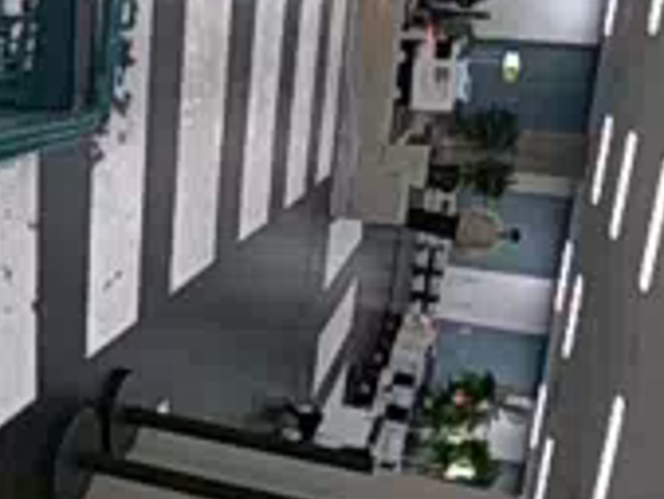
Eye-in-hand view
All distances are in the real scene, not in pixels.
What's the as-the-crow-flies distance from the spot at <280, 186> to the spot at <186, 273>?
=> 1.59m
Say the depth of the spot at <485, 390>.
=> 10.62m
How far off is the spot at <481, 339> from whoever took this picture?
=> 14.99m
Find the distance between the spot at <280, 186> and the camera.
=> 4.96m
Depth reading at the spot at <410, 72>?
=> 9.18m
